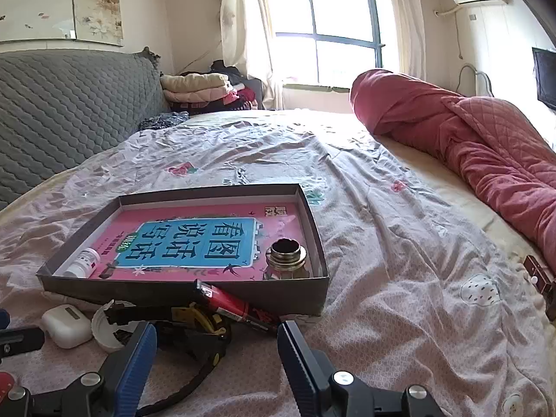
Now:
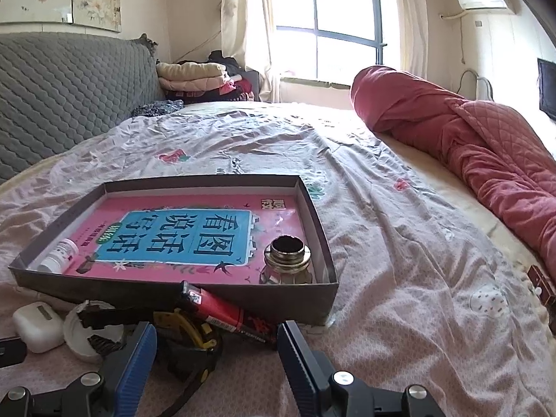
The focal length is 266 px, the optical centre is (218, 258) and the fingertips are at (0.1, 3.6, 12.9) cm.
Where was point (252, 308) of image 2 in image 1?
[256, 302]
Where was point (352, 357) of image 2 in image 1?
[343, 340]
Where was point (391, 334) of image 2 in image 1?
[380, 320]
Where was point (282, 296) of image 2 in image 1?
[282, 290]
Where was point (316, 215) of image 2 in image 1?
[312, 219]
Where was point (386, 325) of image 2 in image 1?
[375, 313]
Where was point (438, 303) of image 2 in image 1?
[426, 293]
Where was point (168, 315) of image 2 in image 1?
[183, 310]
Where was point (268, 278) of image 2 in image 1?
[269, 276]
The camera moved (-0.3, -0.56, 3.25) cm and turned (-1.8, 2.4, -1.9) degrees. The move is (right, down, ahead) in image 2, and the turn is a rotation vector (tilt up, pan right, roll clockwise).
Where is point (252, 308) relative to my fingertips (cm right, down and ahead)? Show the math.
Same point in image 1: (256, 302)
Lens distortion: small
Corrected for the turn = (256, 302) rotated by (1.8, -2.4, 1.9) degrees = (243, 294)
Disparity in y = 294 - 308 = -14 px
Pixels from centre = 294 - 258 = 36 px
Depth = (focal length · move down - pixels from centre · move ahead) / disparity = (266 · (-0.56) - 36 · 3.25) / (-14) = (-148.96 - 117) / (-14) = -265.96 / (-14) = 19.0 cm
Right of the camera = (x - centre x) · depth / focal length = (252 - 218) · 19.0 / 266 = 2.4 cm
Down from the camera = (y - centre y) · depth / focal length = (308 - 258) · 19.0 / 266 = 3.6 cm
Offset = (right, down, depth) - fingertips = (2.4, 3.6, 19.0) - (0.1, 3.6, 12.9) = (2.3, 0.0, 6.1) cm
Is that point where the fingertips would close? no
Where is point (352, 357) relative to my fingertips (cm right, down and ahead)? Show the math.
Same point in image 1: (343, 340)
Lens distortion: too large to triangulate
Depth ≈ 14.7 cm
Right of the camera ≈ 8.6 cm
Down from the camera ≈ 6.4 cm
Offset = (right, down, depth) - fingertips = (8.6, 6.4, 14.7) - (0.1, 3.6, 12.9) = (8.5, 2.8, 1.8) cm
Is that point where the fingertips would close? no
